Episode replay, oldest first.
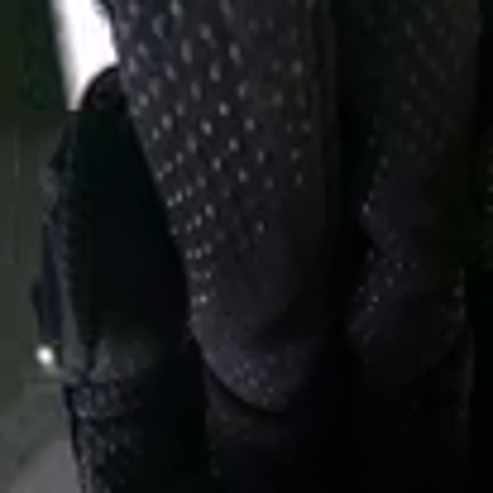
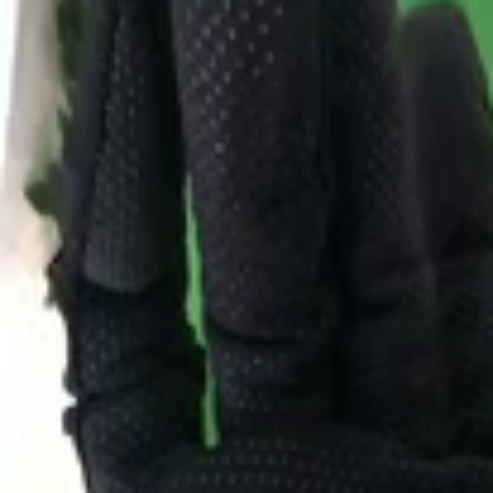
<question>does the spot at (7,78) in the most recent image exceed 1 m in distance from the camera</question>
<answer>yes</answer>
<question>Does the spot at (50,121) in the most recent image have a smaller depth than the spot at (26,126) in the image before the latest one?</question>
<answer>no</answer>
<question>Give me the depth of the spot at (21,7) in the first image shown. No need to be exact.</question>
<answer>~0.89 m</answer>
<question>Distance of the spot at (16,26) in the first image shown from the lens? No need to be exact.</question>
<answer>~0.88 m</answer>
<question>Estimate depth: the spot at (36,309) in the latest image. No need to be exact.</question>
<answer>~3.14 m</answer>
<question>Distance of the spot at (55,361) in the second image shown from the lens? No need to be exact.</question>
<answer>~3.31 m</answer>
